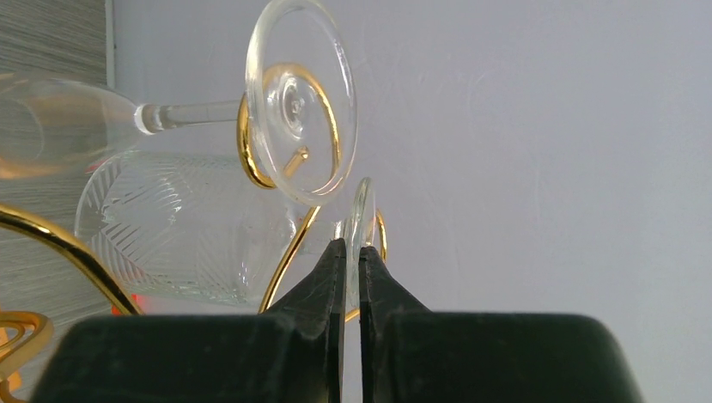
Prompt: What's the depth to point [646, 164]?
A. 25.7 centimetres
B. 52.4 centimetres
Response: A

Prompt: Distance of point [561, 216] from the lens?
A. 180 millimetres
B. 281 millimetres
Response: B

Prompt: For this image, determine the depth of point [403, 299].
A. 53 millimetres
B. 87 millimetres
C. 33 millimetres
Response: B

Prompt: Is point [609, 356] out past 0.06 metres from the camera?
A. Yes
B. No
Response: B

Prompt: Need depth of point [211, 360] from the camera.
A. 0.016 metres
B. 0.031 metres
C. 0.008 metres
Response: B

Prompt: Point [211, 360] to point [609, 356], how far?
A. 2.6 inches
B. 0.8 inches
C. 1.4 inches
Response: C

